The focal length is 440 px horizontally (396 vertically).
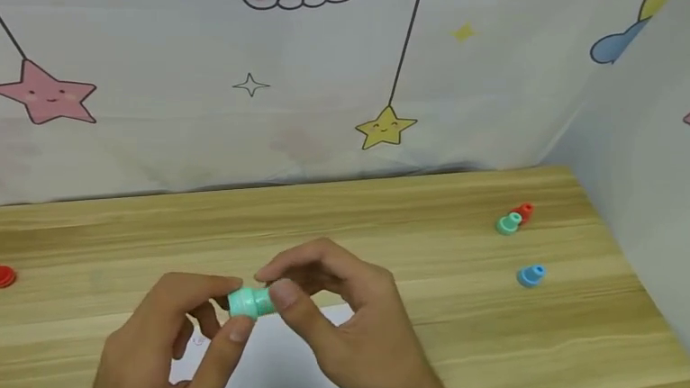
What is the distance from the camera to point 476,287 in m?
0.611

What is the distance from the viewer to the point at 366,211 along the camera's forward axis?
654mm

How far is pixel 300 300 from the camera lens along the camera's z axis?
26.9 centimetres

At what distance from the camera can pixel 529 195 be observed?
2.307 feet

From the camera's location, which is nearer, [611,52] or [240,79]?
[240,79]

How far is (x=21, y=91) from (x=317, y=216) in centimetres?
39.5

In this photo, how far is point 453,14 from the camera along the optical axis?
0.459 metres

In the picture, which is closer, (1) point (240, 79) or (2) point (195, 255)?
(1) point (240, 79)

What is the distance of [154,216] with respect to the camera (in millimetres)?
597

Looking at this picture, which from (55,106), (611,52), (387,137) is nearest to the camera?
(55,106)

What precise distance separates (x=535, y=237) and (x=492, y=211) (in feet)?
0.224

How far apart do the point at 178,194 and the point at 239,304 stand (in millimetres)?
397

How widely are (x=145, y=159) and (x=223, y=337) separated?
0.374m

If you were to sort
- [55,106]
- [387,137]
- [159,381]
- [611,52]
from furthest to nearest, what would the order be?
[387,137]
[611,52]
[55,106]
[159,381]

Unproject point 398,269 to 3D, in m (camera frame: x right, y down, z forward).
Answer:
(0.070, 0.111, 0.606)

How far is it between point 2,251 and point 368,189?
1.630ft

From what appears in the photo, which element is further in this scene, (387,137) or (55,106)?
(387,137)

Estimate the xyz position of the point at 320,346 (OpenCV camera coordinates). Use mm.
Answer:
(-15, 101, 275)

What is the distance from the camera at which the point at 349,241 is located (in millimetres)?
626

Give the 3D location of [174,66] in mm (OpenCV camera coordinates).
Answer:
(-179, -148, 441)

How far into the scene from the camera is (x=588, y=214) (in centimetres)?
69.4

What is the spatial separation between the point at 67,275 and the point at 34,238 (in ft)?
0.265

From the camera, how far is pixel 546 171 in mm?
754
